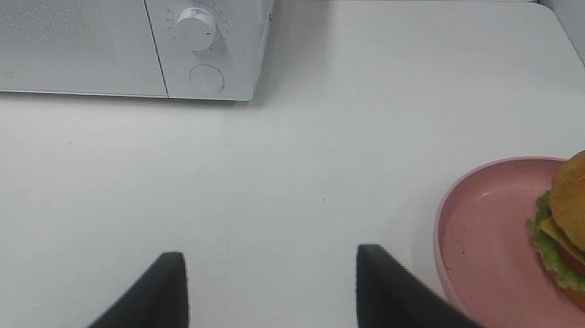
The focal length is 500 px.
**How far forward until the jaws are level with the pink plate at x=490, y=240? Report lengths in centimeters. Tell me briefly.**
Roughly 25.3cm.

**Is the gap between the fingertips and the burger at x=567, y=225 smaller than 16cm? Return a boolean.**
false

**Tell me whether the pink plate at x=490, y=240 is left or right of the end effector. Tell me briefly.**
Going by the photo, right.

